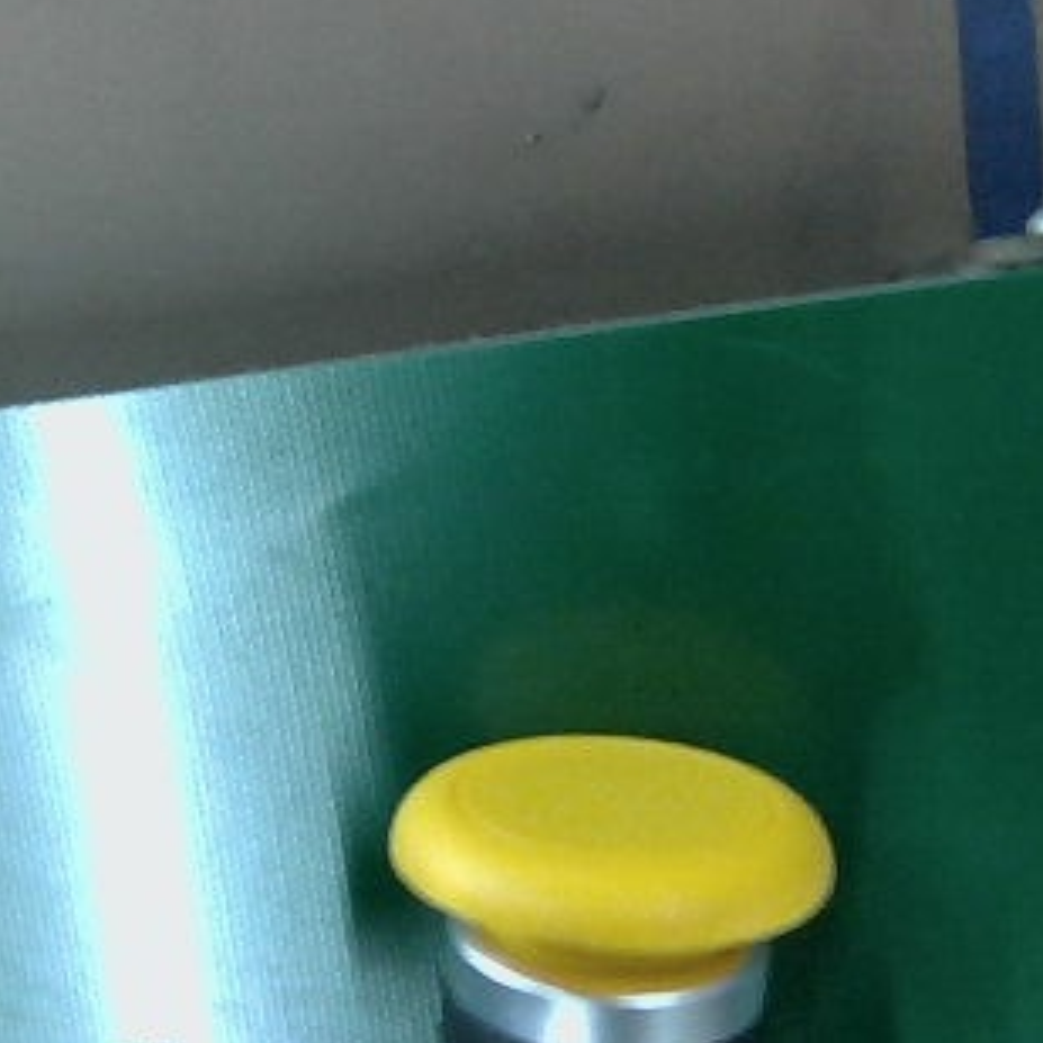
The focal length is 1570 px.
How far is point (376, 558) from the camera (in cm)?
16.0
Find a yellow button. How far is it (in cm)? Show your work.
Pixel: (616, 865)
Endpoints: (396, 864), (832, 864)
Apparent size = 832 - 396 = 436 px
Actual size ≈ 4.1 cm
Distance = focal length · actual size / apparent size = 1570 · 4.1 / 436 = 14.8 cm
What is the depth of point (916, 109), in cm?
21.5
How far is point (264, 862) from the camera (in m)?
0.166
